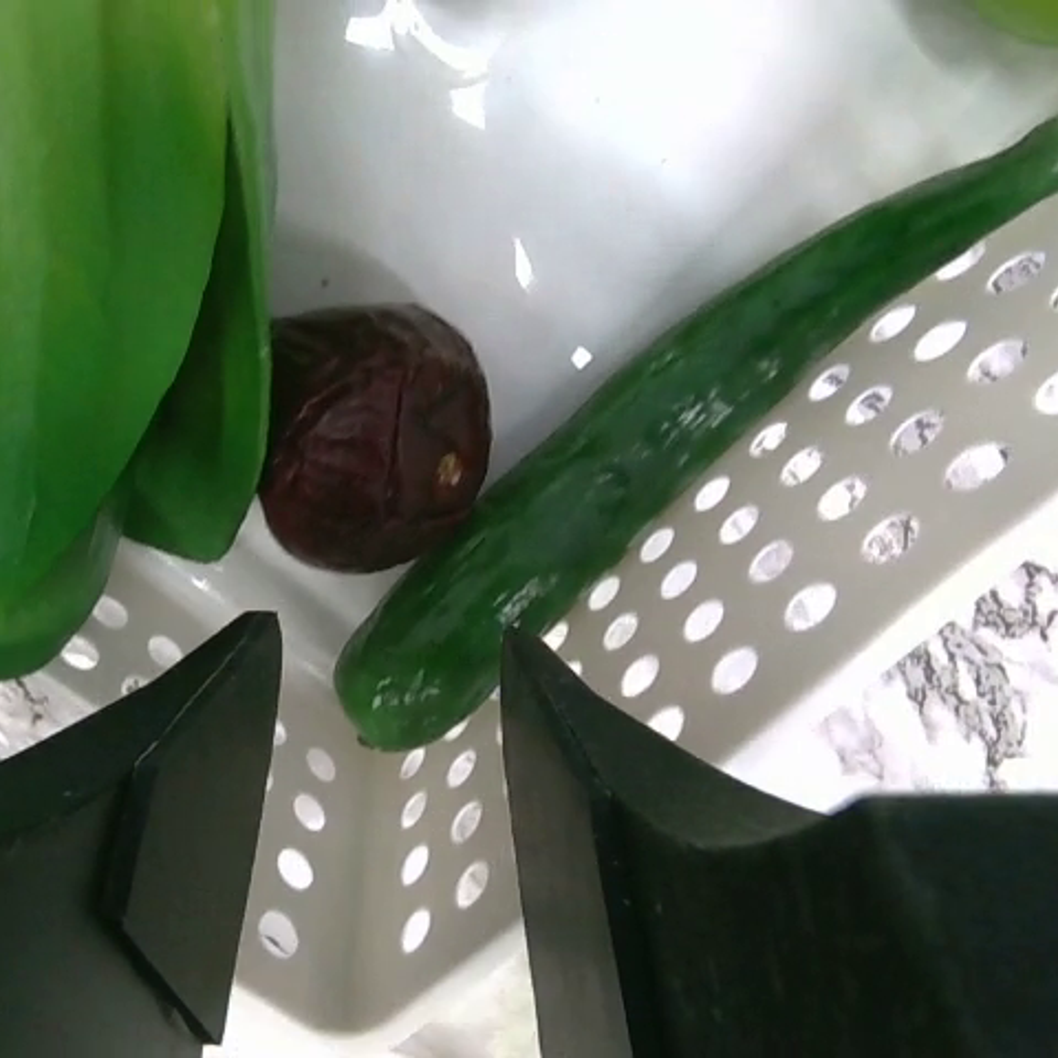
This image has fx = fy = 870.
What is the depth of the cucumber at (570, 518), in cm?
15.5
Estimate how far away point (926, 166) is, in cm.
16.7
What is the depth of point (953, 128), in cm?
16.5
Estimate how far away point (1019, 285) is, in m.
0.137
